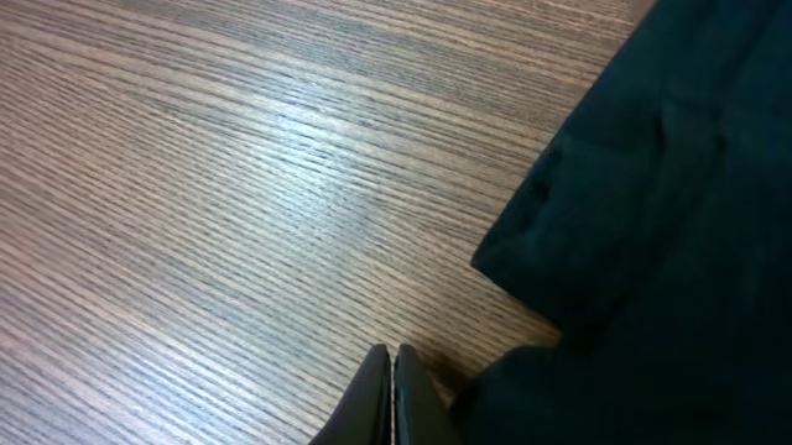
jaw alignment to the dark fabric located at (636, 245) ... 61 millimeters right, 23 millimeters up.
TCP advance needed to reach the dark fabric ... 17 millimeters.
